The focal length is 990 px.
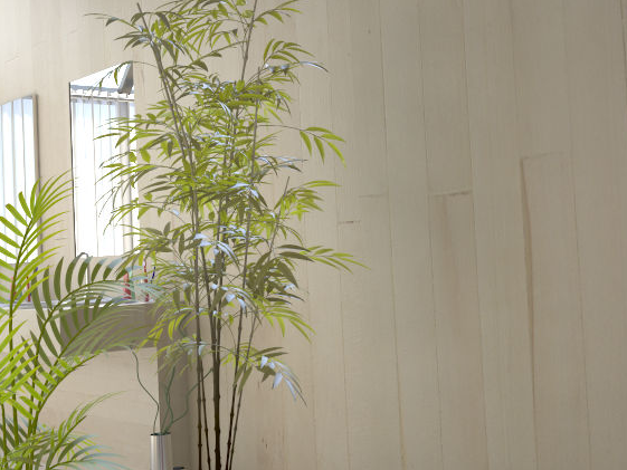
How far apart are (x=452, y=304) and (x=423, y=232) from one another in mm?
245

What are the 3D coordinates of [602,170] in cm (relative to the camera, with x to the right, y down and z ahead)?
(74, -17, 249)

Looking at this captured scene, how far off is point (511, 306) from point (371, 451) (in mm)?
791

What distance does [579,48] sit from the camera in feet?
8.33

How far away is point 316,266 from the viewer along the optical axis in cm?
345

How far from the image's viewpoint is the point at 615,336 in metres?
2.48

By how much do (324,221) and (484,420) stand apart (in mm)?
929

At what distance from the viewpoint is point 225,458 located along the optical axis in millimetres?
3930

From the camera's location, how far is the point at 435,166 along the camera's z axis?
9.76ft

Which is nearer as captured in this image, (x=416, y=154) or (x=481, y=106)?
(x=481, y=106)

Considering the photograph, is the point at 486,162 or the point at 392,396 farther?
the point at 392,396

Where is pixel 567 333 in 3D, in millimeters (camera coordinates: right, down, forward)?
(675, 263, 2596)

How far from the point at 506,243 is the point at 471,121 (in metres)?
0.38

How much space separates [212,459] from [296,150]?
4.35 ft

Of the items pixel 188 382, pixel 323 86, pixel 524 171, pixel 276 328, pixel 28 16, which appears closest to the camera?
pixel 524 171

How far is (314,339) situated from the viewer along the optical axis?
3.46 metres

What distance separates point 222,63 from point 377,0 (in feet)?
3.00

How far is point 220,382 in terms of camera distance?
394cm

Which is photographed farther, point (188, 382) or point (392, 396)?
point (188, 382)

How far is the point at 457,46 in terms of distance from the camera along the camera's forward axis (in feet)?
9.48

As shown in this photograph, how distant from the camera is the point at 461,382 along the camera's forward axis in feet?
9.55

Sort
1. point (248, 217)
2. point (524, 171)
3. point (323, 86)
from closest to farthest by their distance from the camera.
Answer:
point (524, 171) < point (248, 217) < point (323, 86)

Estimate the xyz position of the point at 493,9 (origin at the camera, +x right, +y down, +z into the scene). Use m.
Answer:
(0.51, -0.64, 2.78)
